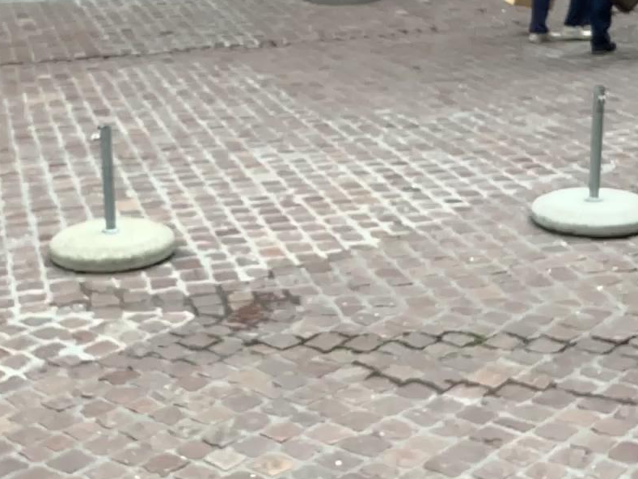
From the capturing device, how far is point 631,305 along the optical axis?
13.9ft

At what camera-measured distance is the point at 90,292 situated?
4.39 m

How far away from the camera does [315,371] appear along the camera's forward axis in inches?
148

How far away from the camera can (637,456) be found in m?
3.22

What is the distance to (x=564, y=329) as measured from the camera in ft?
13.3

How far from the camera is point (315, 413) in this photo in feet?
11.4
